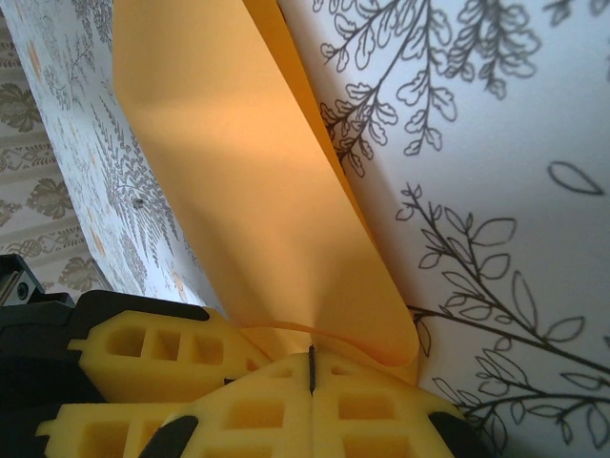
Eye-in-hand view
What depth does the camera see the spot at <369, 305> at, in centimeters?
7.3cm.
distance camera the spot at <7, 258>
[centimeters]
That's 12.5cm.
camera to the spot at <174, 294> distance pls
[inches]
The spot at <174, 294> sits about 8.2in away.
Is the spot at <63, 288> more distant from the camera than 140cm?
No.
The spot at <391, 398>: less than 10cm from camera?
Yes.
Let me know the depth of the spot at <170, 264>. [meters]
Around 0.195m.
